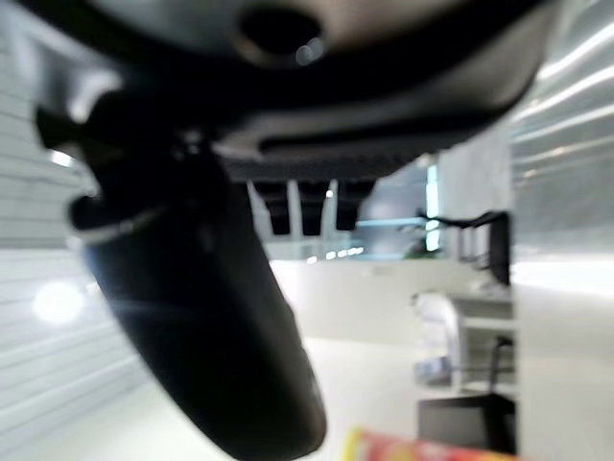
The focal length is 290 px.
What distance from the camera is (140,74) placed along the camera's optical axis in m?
0.042

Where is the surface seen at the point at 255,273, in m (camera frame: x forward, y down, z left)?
(0.060, 0.007, 0.010)

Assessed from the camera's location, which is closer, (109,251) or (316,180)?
(109,251)

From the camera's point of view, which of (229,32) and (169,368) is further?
(169,368)

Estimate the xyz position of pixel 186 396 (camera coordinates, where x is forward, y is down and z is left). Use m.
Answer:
(0.063, 0.034, 0.026)

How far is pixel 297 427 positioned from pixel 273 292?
0.037 m

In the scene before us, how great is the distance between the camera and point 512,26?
0.039 meters

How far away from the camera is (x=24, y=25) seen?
0.038 m

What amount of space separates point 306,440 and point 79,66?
92 mm

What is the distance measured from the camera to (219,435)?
0.070 m

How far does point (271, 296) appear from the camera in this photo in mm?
64

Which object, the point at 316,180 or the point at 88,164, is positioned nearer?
the point at 88,164

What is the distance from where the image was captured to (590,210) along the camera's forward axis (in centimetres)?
33.4

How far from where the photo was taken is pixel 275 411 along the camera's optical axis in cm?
7.0

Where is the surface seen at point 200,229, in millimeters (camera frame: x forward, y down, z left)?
(51, -2, 18)

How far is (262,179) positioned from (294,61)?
3.8cm

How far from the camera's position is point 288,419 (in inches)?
2.84

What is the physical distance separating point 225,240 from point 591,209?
0.447 meters

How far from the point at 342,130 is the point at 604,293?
40.9cm

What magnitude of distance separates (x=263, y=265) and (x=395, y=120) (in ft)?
0.126

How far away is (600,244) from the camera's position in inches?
12.46
